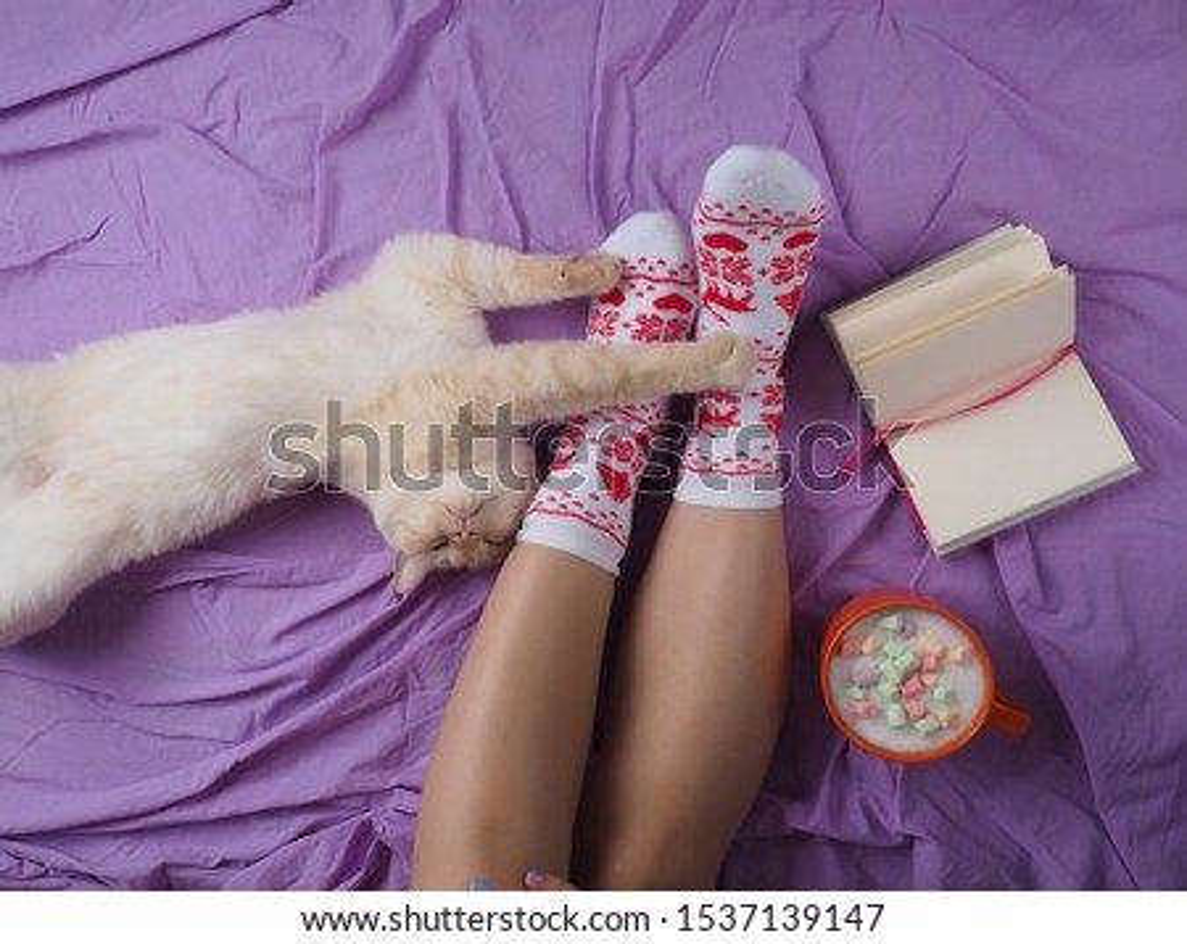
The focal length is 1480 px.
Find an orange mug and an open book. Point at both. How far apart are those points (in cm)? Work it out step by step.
Orange mug: at (911, 678), depth ≈ 90.3 cm
Open book: at (982, 386), depth ≈ 96.0 cm
Offset in the image plane ≈ 19.2 cm
Depth offset = 96.0 - 90.3 = 5.7 cm
Total distance = √(offset in the image plane² + depth offset²) = √(19.2² + 5.7²) = 20.0 cm
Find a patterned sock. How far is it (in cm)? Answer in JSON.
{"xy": [753, 307], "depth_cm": 97.0}
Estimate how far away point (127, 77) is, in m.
1.04
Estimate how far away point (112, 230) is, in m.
1.04
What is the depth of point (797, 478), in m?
0.99
